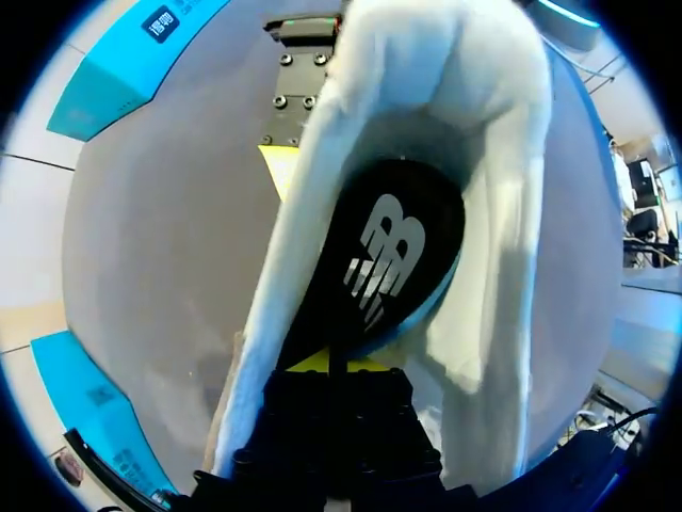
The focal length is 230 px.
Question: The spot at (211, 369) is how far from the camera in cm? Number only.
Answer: 14.8

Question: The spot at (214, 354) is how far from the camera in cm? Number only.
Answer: 14.7

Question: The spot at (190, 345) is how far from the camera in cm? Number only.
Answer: 14.9

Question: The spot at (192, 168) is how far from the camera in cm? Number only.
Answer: 14.6

